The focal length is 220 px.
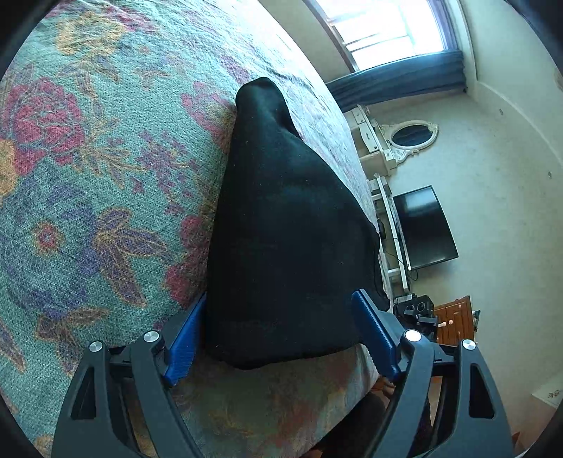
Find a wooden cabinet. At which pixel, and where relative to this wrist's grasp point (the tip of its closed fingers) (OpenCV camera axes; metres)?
[457, 321], offset (1.374, 0.641, 1.023)

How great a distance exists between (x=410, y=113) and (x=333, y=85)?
1.292 meters

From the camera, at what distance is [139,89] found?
9.2cm

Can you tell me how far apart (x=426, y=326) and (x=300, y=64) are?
94.5 centimetres

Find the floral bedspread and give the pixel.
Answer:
(98, 169)

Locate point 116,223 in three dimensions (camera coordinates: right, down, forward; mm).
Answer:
(-73, -5, 75)

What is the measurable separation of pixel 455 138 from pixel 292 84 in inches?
116.43

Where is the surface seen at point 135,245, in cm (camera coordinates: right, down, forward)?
(-6.7, 0.5, 8.3)

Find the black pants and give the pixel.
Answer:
(289,225)

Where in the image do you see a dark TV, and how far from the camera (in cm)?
[426,229], 171.5 cm

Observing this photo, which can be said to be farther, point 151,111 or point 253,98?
point 253,98

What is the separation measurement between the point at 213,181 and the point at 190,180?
2.1cm

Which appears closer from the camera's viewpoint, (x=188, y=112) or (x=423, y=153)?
(x=188, y=112)

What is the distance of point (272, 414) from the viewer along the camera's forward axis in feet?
0.410

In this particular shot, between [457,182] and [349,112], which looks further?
[349,112]

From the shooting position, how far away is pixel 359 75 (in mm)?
2261

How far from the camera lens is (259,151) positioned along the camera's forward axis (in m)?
0.154

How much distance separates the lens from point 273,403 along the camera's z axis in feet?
0.428

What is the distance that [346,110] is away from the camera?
2779mm

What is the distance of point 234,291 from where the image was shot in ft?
0.369

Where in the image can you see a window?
(391, 31)

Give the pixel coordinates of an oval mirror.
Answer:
(411, 135)

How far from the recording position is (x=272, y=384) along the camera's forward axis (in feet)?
0.454
